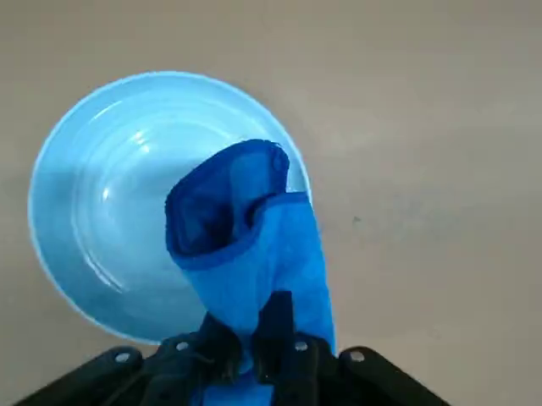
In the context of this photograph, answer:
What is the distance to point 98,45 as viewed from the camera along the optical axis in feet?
0.78

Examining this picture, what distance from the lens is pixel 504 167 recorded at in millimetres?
279

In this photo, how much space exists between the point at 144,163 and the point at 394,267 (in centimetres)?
22.1

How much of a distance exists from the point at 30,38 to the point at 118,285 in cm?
19.1

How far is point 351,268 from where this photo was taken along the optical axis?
277 millimetres

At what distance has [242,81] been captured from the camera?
0.825ft

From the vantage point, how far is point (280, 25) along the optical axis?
0.25 meters

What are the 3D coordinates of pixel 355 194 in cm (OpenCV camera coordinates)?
(6.7, -1.0, 27.0)

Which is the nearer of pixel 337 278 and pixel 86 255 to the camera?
pixel 86 255

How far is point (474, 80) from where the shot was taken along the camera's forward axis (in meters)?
0.27

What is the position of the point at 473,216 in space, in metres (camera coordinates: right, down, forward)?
(0.173, 0.008, 0.281)

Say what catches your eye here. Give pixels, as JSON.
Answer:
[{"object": "cloth", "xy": [246, 233]}]

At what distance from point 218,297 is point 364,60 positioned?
226 mm

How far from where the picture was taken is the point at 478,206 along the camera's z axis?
0.28 meters

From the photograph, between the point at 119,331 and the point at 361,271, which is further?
the point at 361,271

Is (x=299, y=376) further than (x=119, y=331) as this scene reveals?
No

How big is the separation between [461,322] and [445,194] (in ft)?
0.39

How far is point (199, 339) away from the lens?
0.10m
